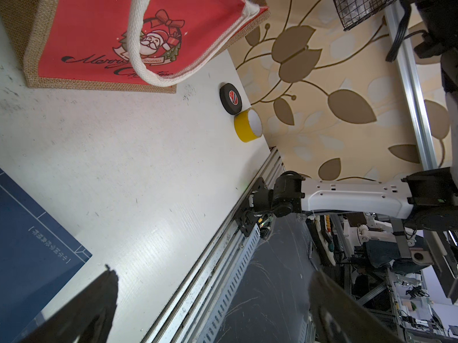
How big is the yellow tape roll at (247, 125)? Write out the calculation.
Physical size ≈ 8.5 cm
Edge pixels: (242, 111), (253, 139)
Size in pixels = sqrt((253 - 242)^2 + (139 - 111)^2) = 30 px
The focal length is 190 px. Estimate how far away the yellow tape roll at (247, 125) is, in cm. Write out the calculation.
Distance = focal length * physical size / size in pixels = 190 * 8.5 / 30 = 53.8 cm
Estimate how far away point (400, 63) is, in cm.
48.3
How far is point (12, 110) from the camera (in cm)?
23.3
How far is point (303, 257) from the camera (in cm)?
74.7
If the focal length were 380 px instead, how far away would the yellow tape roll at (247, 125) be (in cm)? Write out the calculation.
Distance = focal length * physical size / size in pixels = 380 * 8.5 / 30 = 107.7 cm
